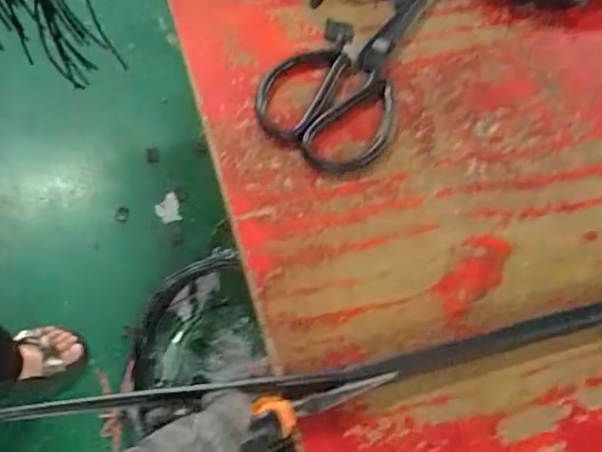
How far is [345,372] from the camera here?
1.342 ft

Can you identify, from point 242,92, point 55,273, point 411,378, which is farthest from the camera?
point 55,273

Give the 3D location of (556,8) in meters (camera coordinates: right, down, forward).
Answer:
(0.237, -0.205, 0.574)

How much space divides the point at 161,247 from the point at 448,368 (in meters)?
0.856

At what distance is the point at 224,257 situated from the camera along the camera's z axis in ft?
3.915

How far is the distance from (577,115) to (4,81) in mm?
1175

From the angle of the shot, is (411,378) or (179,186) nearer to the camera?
(411,378)

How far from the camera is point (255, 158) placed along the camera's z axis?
1.523ft

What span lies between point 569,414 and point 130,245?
36.34 inches

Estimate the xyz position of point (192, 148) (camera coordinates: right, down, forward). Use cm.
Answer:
(-23.7, -17.0, 125.0)

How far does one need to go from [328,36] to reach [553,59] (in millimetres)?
208

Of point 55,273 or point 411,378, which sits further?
point 55,273

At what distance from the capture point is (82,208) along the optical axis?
1185 mm

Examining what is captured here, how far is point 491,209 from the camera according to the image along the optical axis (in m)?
0.485

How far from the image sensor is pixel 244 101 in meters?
0.478

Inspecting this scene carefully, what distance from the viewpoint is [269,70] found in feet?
1.596

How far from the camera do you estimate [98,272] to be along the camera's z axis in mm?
1161

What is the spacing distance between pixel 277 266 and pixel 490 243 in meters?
0.165

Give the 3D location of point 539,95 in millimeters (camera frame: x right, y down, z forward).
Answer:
(206, -116, 540)

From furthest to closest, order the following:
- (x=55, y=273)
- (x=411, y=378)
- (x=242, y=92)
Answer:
(x=55, y=273), (x=242, y=92), (x=411, y=378)

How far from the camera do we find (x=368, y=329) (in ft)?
1.435

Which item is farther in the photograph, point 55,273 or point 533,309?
point 55,273

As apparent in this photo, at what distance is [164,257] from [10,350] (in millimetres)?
341
